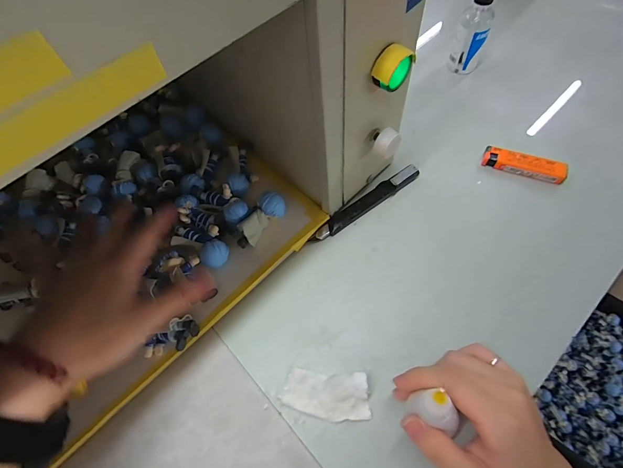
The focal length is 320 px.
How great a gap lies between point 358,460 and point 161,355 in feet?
0.605

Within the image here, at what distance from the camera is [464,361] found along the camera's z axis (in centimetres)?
24.3

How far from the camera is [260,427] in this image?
10.40 inches

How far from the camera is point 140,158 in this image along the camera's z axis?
369mm

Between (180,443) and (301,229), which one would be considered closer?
(180,443)

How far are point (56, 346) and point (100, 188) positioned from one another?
21.8 centimetres

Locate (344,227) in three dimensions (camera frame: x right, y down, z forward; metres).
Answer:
(0.034, -0.007, 0.338)

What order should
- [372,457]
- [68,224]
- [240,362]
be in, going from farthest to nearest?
1. [68,224]
2. [240,362]
3. [372,457]

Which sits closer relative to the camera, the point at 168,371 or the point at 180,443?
the point at 180,443

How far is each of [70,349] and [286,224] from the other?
0.203 m

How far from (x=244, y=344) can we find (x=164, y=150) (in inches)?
9.01

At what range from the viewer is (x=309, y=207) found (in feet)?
1.118

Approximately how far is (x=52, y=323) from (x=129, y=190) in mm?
185

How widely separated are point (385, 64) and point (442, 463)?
266mm

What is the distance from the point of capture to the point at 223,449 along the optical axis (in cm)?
25.9

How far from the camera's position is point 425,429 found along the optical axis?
8.33 inches

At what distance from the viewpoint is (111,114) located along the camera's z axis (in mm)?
126

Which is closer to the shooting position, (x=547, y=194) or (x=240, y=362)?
(x=240, y=362)

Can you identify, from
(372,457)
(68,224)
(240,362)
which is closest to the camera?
(372,457)

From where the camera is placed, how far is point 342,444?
0.256m

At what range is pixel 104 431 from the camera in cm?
27.3

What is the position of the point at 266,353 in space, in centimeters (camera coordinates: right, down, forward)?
(-4.0, 10.7, 29.0)

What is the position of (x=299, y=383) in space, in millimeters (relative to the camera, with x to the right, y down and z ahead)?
(-10, 126, 273)
